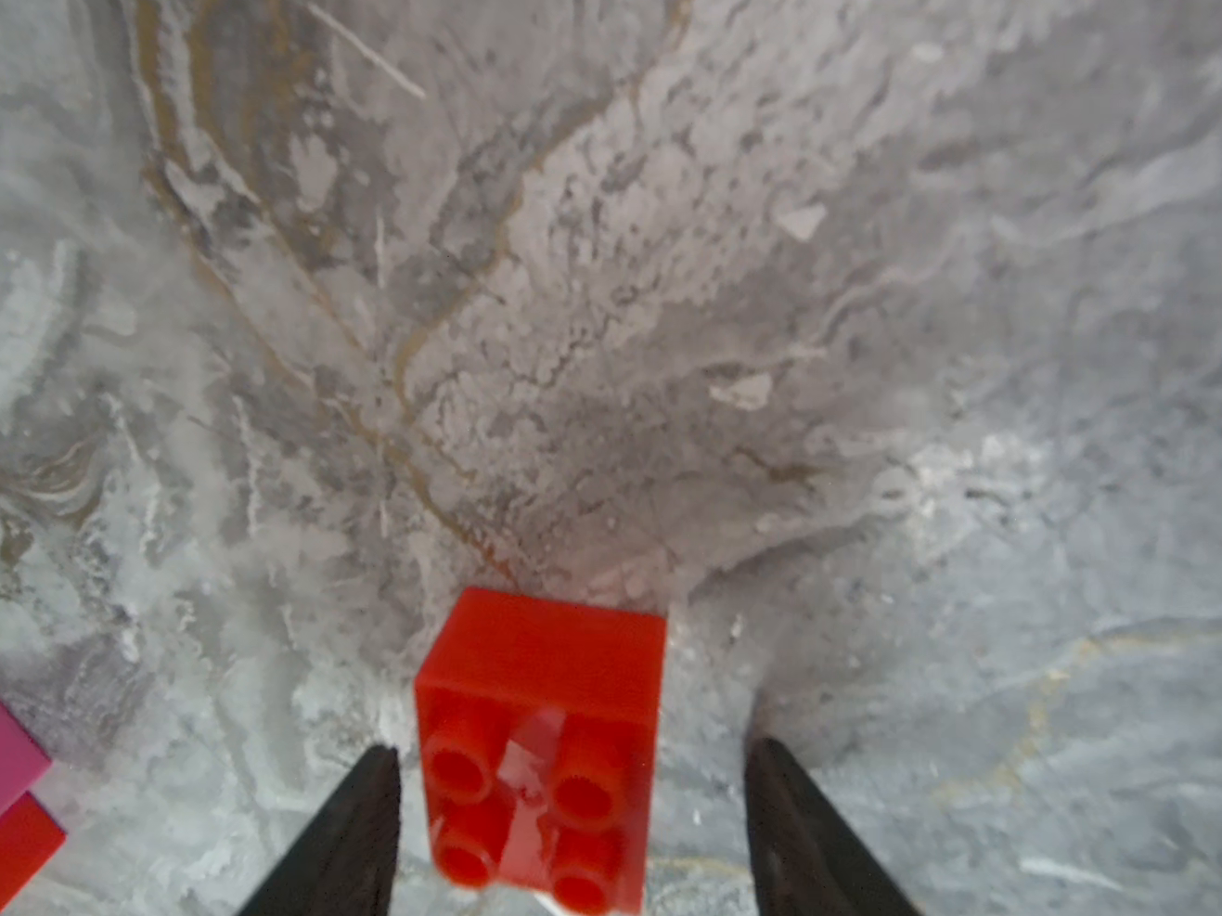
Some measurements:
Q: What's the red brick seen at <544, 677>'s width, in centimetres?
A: 3.1 cm
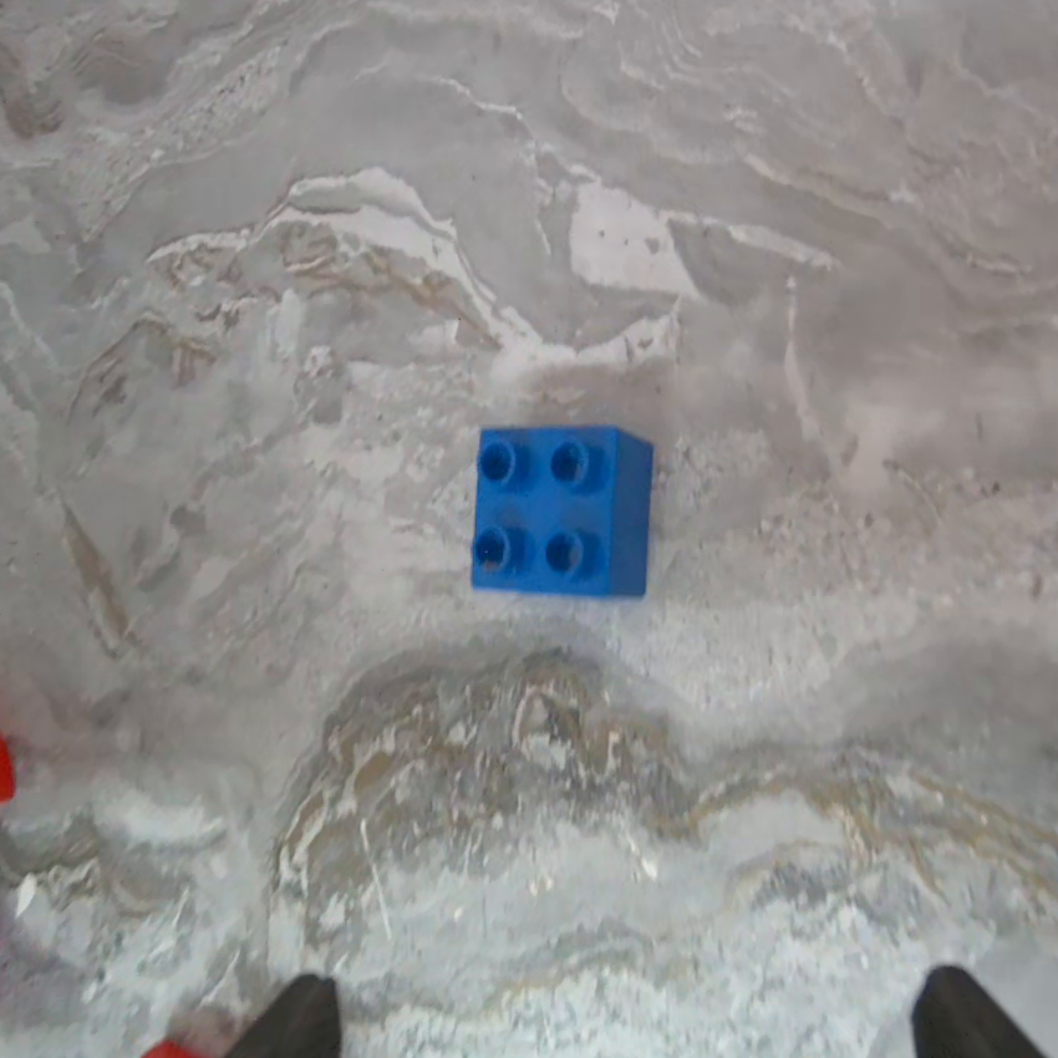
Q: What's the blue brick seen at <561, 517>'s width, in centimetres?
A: 3.7 cm
